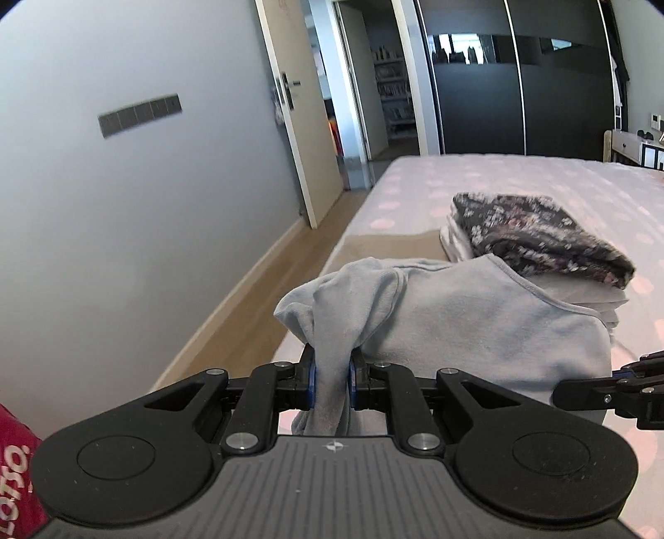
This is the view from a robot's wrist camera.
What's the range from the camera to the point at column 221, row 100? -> ~134.7 centimeters
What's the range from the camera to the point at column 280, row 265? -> ~180.9 centimeters
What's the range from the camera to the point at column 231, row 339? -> ~133.9 centimeters
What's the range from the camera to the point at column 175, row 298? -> ~120.4 centimeters
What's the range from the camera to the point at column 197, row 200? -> ~130.4 centimeters
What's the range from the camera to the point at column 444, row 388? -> ~8.7 centimeters
